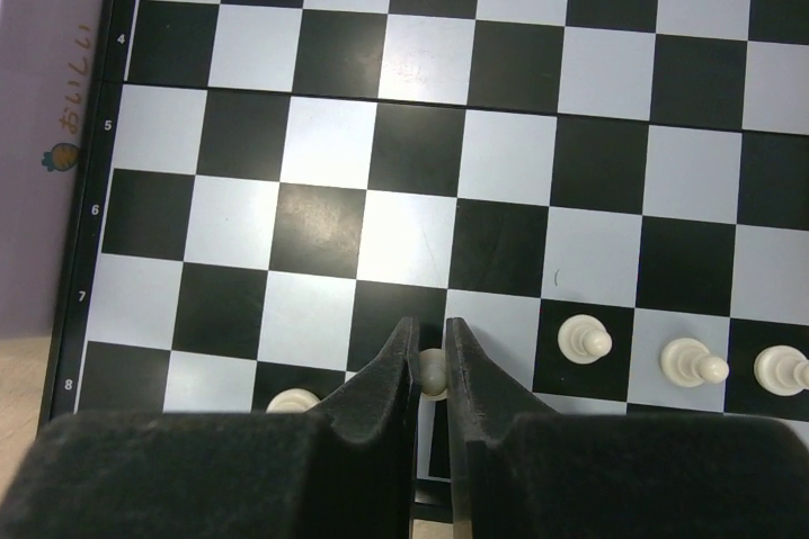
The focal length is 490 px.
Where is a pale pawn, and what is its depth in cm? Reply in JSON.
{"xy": [789, 374], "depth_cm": 15.2}
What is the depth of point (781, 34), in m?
0.167
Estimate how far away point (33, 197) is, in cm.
16.3
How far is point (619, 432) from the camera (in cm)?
3.3
